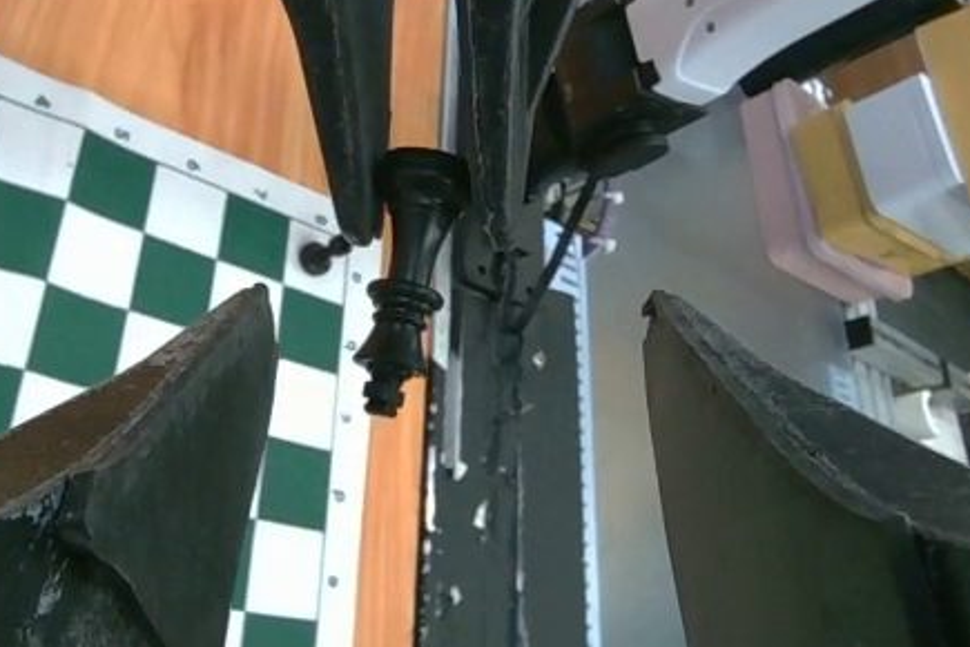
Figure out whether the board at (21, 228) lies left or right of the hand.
Should be left.
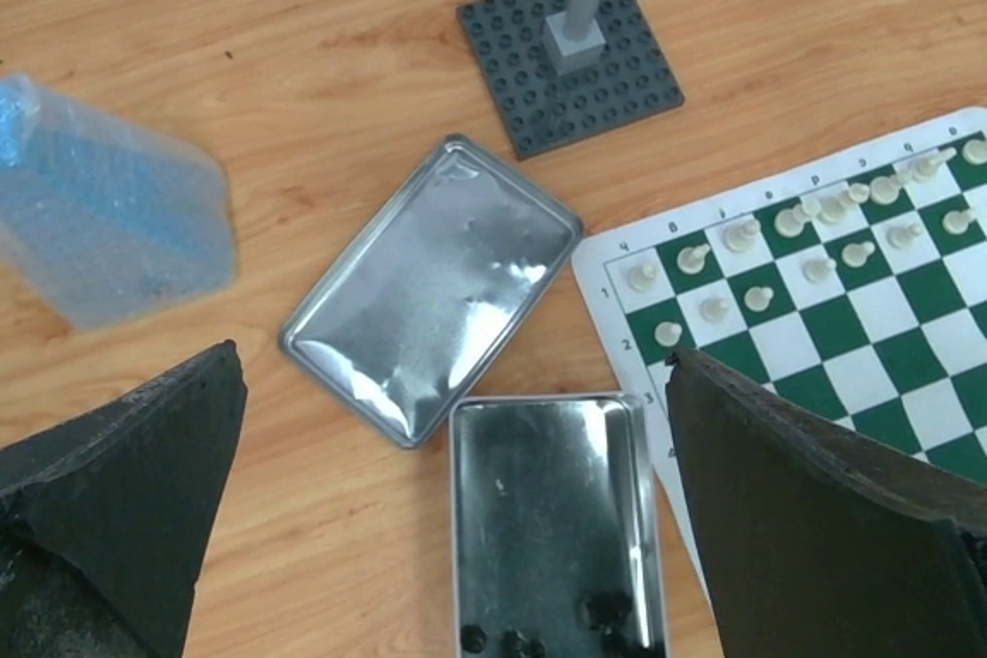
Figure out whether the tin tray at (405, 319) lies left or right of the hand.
Should be left.
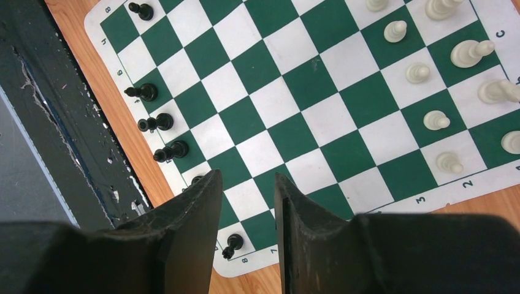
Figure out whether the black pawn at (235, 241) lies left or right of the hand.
Should be left.
